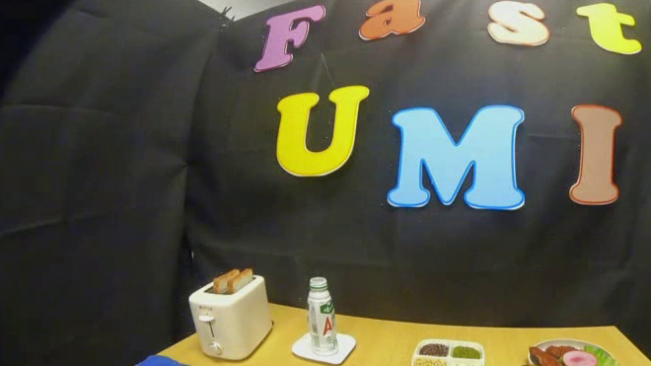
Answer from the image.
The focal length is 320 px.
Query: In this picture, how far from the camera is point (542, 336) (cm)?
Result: 58.5
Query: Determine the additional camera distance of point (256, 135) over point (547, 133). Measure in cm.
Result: 46.1
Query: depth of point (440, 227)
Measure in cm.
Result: 81.4
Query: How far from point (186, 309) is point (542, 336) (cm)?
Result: 146.5
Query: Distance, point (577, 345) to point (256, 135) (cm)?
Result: 123.1
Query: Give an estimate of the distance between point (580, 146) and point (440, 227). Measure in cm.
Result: 47.1
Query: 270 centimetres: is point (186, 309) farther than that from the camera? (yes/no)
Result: No
